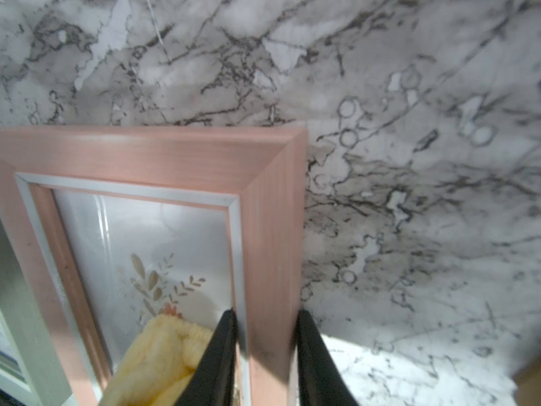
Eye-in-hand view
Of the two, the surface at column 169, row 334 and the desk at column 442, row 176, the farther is the surface at column 169, row 334.
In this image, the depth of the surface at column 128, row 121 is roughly 0.095 meters.
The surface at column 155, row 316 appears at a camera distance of 0.109 meters.
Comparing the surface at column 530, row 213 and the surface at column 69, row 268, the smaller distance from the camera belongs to the surface at column 530, row 213.
